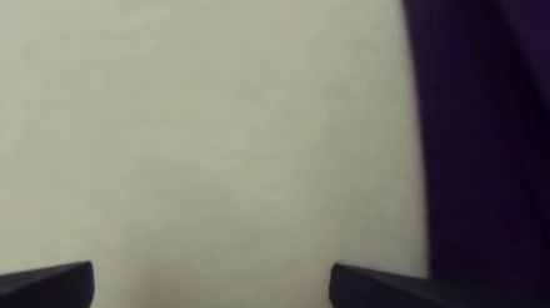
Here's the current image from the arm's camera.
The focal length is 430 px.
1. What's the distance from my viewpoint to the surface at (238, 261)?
13.1 cm
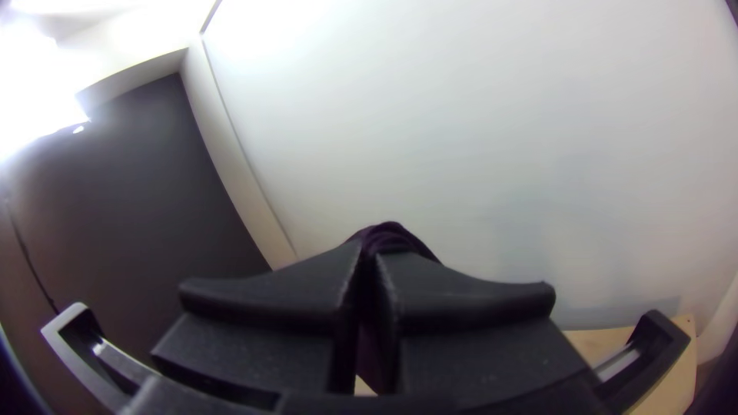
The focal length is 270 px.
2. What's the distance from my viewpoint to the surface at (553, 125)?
37.9 cm
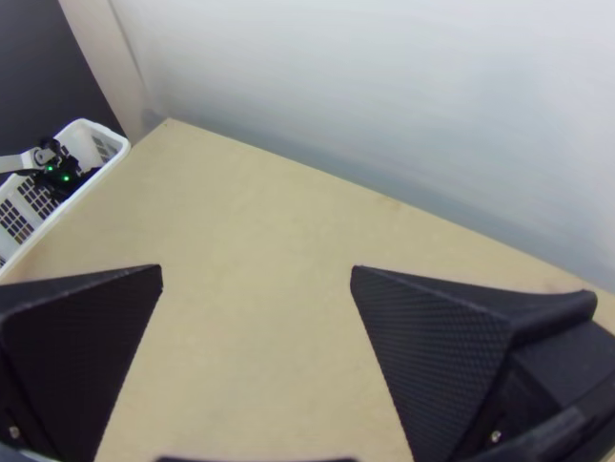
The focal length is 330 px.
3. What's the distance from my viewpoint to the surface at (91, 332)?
6.2 cm
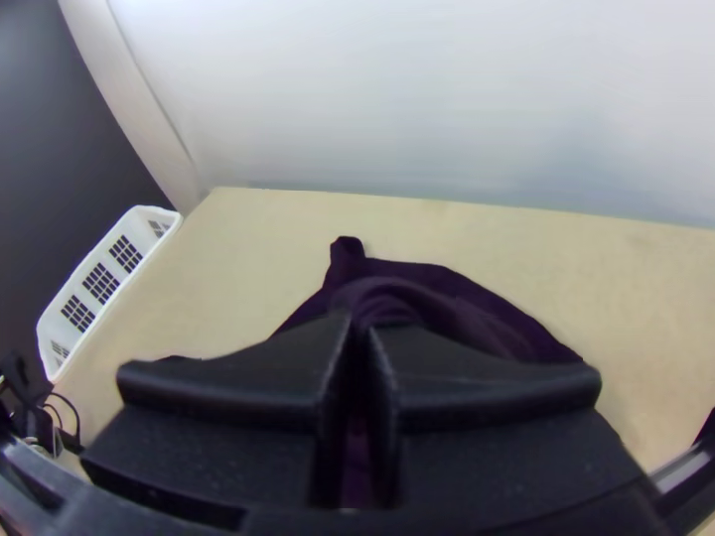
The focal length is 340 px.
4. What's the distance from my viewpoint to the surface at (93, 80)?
105.1 cm
